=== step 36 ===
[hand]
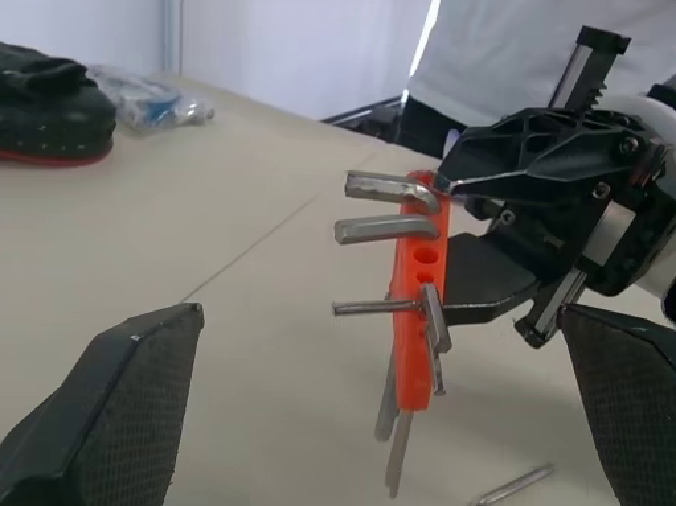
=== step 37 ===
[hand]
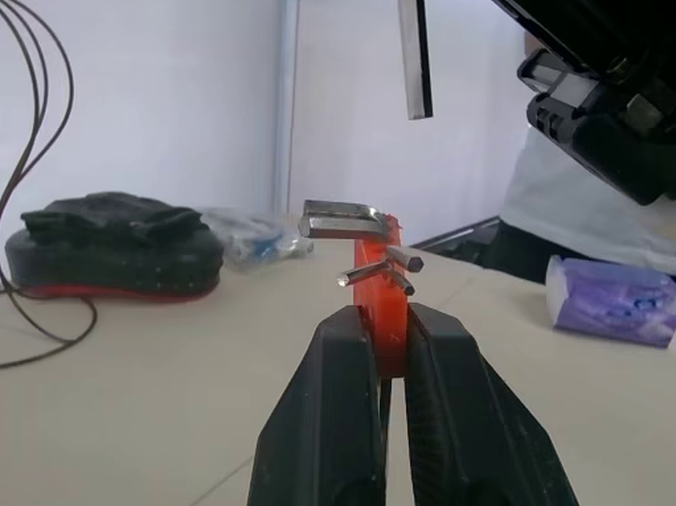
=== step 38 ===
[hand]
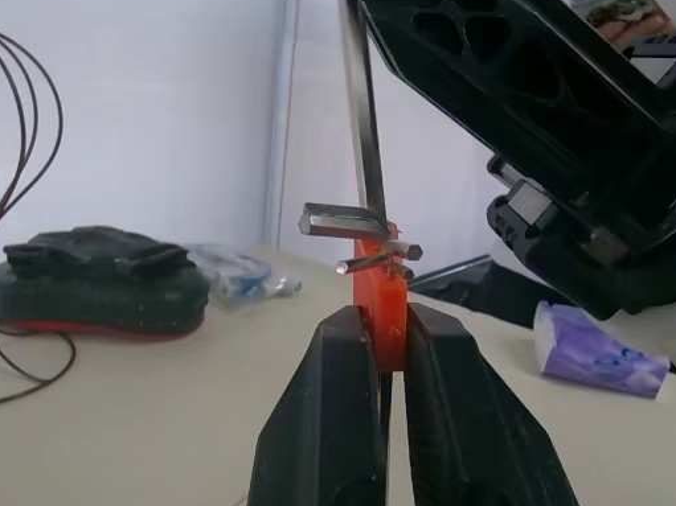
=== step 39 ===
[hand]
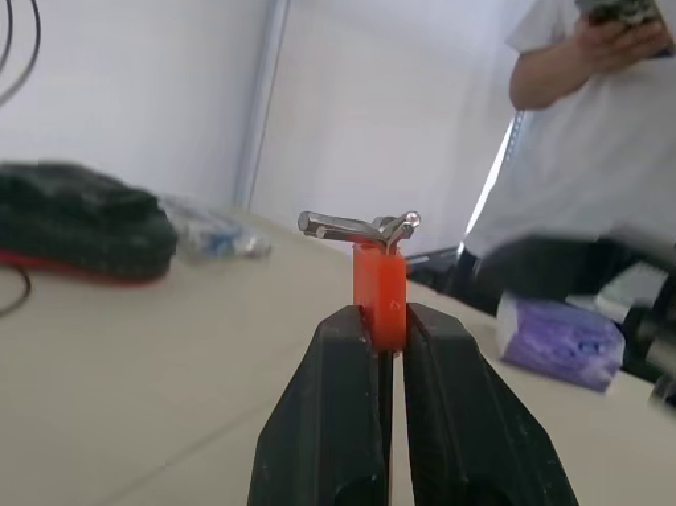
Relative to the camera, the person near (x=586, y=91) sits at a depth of 857 millimeters.
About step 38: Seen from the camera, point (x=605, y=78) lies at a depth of 91 millimeters.
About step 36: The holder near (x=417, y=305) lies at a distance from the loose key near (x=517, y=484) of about 223 millimeters.
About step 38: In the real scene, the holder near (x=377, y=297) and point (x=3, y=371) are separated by 467 millimeters, point to point.
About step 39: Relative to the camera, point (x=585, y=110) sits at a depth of 861 millimeters.
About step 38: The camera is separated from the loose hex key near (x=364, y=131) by 94 millimeters.
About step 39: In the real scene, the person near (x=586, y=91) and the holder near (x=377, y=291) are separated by 906 millimeters, point to point.
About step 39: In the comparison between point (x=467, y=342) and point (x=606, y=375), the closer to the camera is point (x=467, y=342).
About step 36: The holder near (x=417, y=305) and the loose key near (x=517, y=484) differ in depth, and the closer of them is the holder.
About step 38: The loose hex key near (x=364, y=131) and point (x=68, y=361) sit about 469 millimeters from each other.
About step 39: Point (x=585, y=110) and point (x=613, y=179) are 122 millimeters apart.
